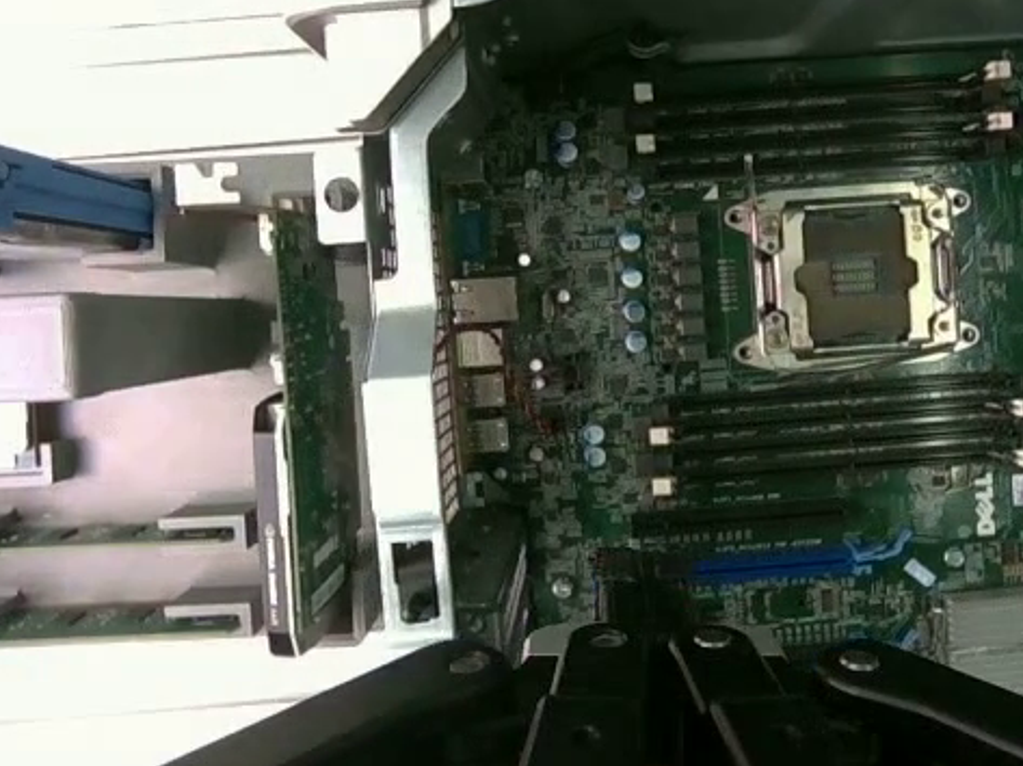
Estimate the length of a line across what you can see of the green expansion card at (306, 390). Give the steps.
Physical span ≈ 15.3 cm
Edges: (306, 215), (306, 648)
Span in pixels = 648 - 215 = 433 px
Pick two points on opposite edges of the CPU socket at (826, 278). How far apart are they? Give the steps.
Physical span ≈ 8.2 cm
Edges: (755, 283), (954, 270)
Span in pixels = sqrt((954 - 755)^2 + (283 - 270)^2) = 199 px
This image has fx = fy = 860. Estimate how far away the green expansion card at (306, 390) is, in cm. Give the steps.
Distance from the camera = focal length * physical span / span in pixels = 860 * 15.3 / 433 = 30.4 cm
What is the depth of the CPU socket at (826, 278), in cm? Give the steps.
Distance from the camera = focal length * physical span / span in pixels = 860 * 8.2 / 199 = 35.4 cm
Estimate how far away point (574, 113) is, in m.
0.350
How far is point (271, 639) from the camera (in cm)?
29.4
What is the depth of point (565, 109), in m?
0.349
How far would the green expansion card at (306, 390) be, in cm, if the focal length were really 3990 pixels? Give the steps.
Distance from the camera = focal length * physical span / span in pixels = 3990 * 15.3 / 433 = 141.0 cm
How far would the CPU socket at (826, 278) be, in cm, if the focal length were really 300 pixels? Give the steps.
Distance from the camera = focal length * physical span / span in pixels = 300 * 8.2 / 199 = 12.4 cm
